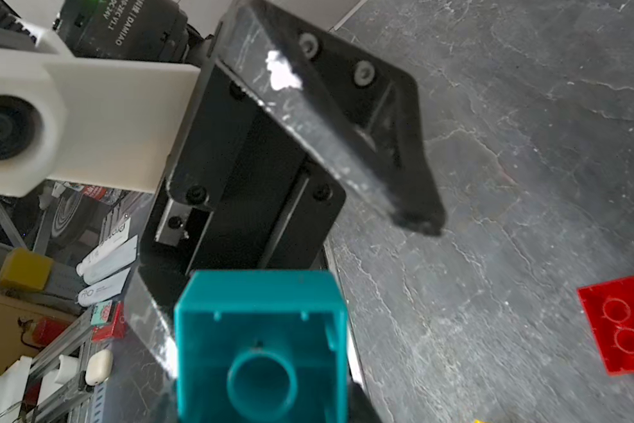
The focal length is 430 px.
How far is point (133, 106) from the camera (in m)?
0.143
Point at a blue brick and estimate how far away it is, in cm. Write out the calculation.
Location: (257, 322)
Opposite edges: (178, 405), (346, 405)
Apparent size = 346 − 178 = 168 px
True size ≈ 3.0 cm
Distance from the camera = focal length × true size / apparent size = 430 × 3.0 / 168 = 7.7 cm
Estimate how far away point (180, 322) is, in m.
0.077
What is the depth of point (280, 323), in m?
0.078
